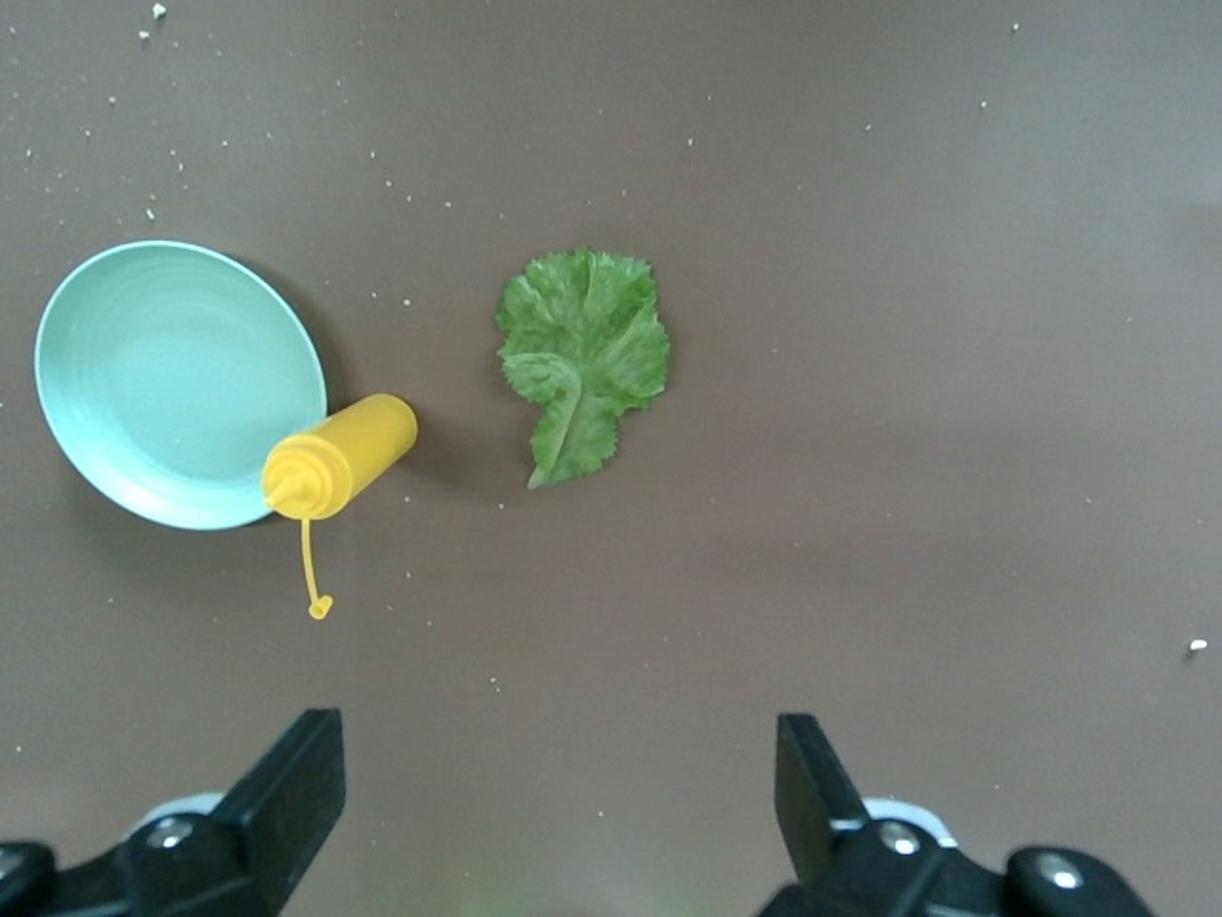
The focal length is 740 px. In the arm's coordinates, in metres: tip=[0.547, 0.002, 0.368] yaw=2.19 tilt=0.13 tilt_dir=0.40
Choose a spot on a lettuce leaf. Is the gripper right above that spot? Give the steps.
Lettuce leaf: pixel (587, 344)
Where the gripper would land: (609, 420)
Error right in the picture ~ -0.014 m
Error up in the picture ~ 0.053 m
Picture right, in the arm's axes = (cos(yaw), sin(yaw)) = (cos(2.19), sin(2.19)) = (-0.580, 0.814)
Picture up, in the arm's axes = (-sin(yaw), cos(yaw)) = (-0.814, -0.580)
Move = error right * picture right + error up * picture up = -0.014 * (-0.580, 0.814) + 0.053 * (-0.814, -0.580) = (-0.035, -0.042) m
Goal = tip + move = (0.547, 0.002) + (-0.035, -0.042) = (0.512, -0.040) m
Length of the move = sqrt((-0.035)**2 + (-0.042)**2) = 0.055 m
Lined up (within 0.02 m)? 0.055 >= 0.02, so no
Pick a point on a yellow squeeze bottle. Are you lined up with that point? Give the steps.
Yellow squeeze bottle: pixel (319, 467)
Where the gripper would land: (609, 420)
Error right in the picture ~ -0.146 m
Error up in the picture ~ 0.004 m
Picture right, in the arm's axes = (cos(yaw), sin(yaw)) = (cos(2.19), sin(2.19)) = (-0.580, 0.814)
Picture up, in the arm's axes = (-sin(yaw), cos(yaw)) = (-0.814, -0.580)
Move = error right * picture right + error up * picture up = -0.146 * (-0.580, 0.814) + 0.004 * (-0.814, -0.580) = (0.081, -0.121) m
Goal = tip + move = (0.547, 0.002) + (0.081, -0.121) = (0.628, -0.119) m
Length of the move = sqrt(0.081**2 + (-0.121)**2) = 0.146 m
Lined up (within 0.02 m)? 0.146 >= 0.02, so no
